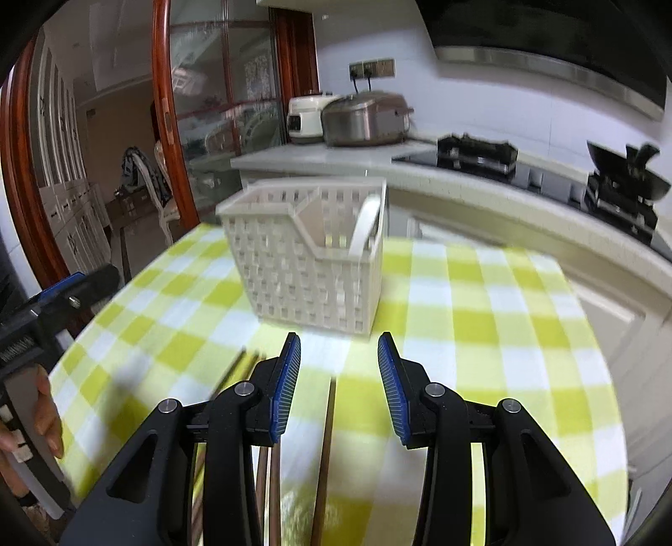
distance camera to the point at column 260, row 481 = 15.4 centimetres
depth to the white spoon seen at column 363, row 227 = 24.8 centimetres
depth of the white slotted utensil basket seen at column 307, row 277 = 24.5 centimetres
depth order the point at column 241, row 295 vs the kitchen counter seen at column 336, row 160 - farther = The kitchen counter seen at column 336, row 160
range to the point at column 539, row 231 = 36.0 centimetres
the point at column 315, row 383 camera distance = 23.5 centimetres
the point at column 166, row 265 distance to camera = 45.0 centimetres
depth margin the point at column 248, row 302 over the point at column 264, row 441 = 27.5 centimetres
